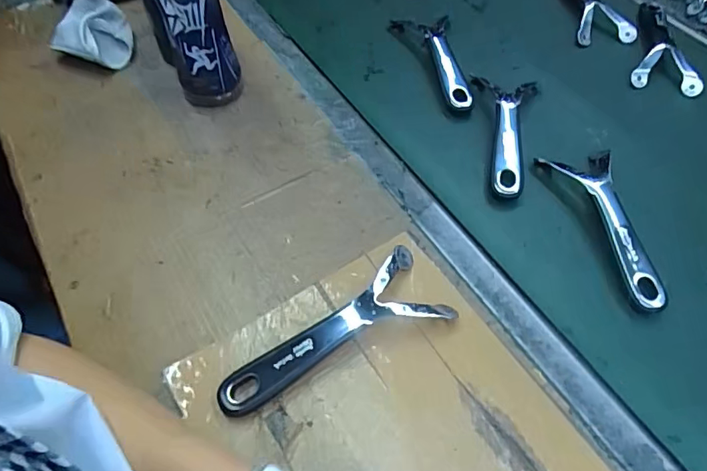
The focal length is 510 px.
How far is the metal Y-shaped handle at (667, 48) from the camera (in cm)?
69.3
